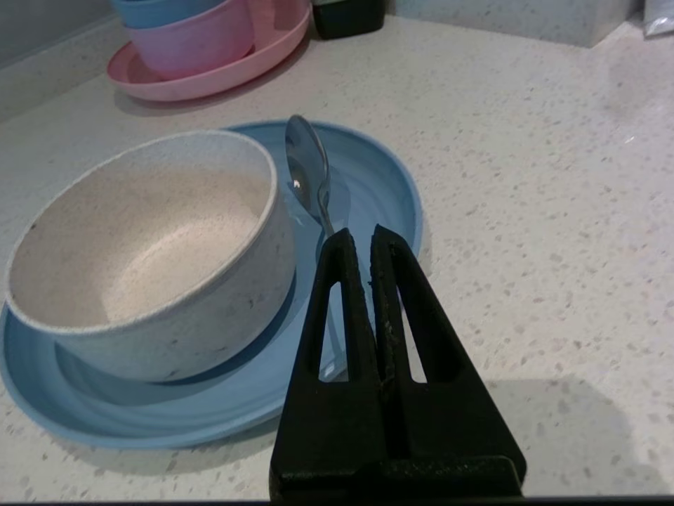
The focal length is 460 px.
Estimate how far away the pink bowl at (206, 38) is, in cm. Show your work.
Actual size: about 10.0 cm
Edges: (140, 56), (252, 26)
Apparent size = sqrt((252 - 140)^2 + (56 - 26)^2) = 116 px
Depth = focal length * actual size / apparent size = 460 * 10.0 / 116 = 39.7 cm
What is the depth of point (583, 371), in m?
0.160
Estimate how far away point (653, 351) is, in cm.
15.9
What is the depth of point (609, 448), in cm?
14.1
